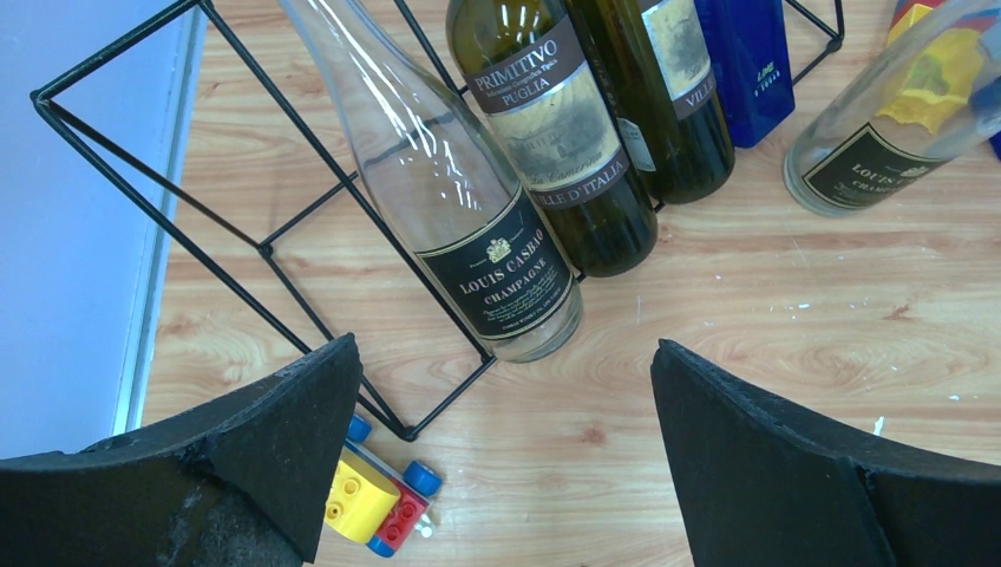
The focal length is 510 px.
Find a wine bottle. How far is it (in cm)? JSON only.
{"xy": [457, 209], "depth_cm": 28.0}
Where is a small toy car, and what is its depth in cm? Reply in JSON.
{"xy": [380, 501], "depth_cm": 29.5}
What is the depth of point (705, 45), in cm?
33.6
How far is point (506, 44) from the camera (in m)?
0.273
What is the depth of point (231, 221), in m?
0.429
